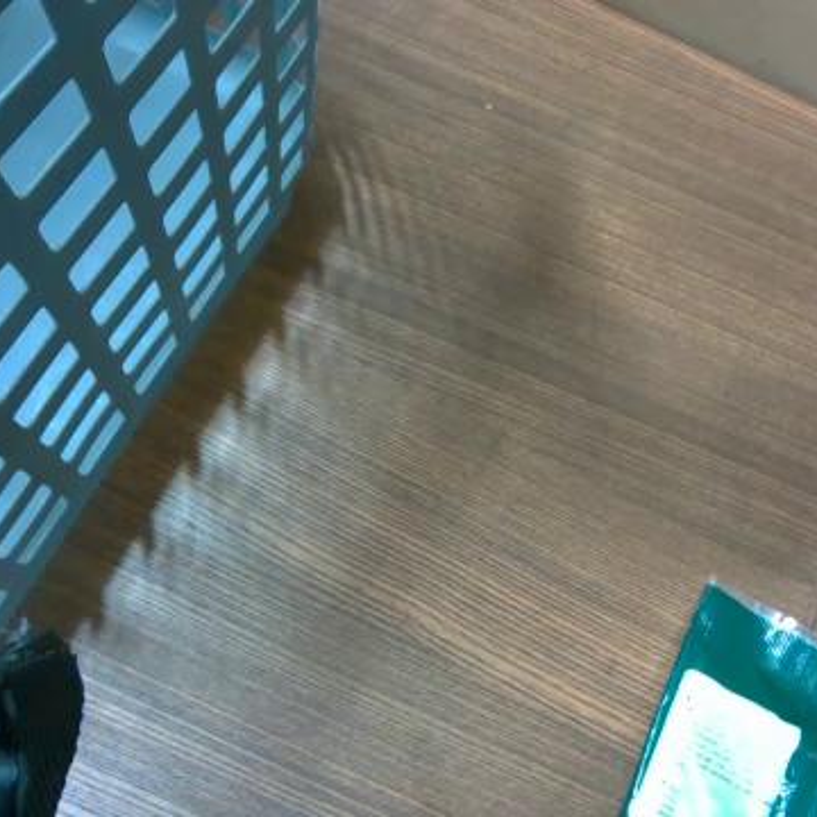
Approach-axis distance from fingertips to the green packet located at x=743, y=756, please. The green packet located at x=743, y=756: 13.7 cm.
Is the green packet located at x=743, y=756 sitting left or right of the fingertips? Right, I think.
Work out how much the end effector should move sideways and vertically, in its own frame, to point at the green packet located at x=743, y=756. Shift 11.4 cm right and 18.7 cm down.
